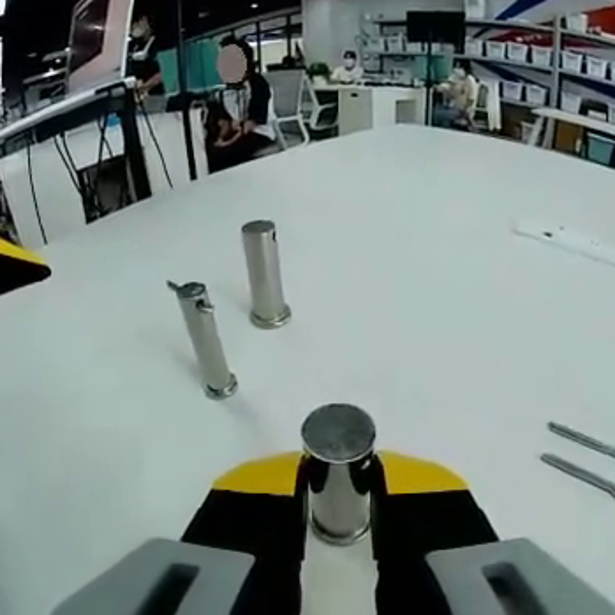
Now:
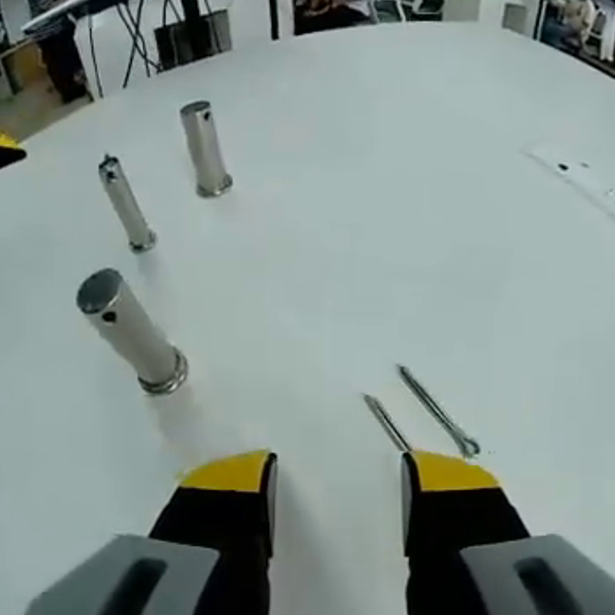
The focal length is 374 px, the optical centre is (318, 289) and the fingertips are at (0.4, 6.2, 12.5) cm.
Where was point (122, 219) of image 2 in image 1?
[200, 359]
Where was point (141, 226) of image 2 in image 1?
[223, 366]
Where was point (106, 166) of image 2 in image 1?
[190, 291]
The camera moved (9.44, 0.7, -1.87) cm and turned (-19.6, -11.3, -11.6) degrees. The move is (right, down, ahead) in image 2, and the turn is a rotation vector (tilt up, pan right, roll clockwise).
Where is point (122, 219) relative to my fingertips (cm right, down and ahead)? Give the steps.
Match in image 1: (200, 359)
Lens distortion: too large to triangulate
Depth ≈ 19.7 cm
Right of the camera ≈ -11.6 cm
Down from the camera ≈ -4.2 cm
Offset = (right, down, depth) − fingertips = (-11.6, -4.2, 19.7) − (0.4, 6.2, 12.5) = (-12.0, -10.4, 7.2) cm
Between the fingers? no
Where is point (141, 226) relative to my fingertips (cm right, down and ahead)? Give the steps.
Match in image 1: (223, 366)
Lens distortion: too large to triangulate
Depth ≈ 20.3 cm
Right of the camera ≈ -10.5 cm
Down from the camera ≈ -3.8 cm
Offset = (right, down, depth) − fingertips = (-10.5, -3.8, 20.3) − (0.4, 6.2, 12.5) = (-10.9, -10.0, 7.8) cm
Between the fingers? no
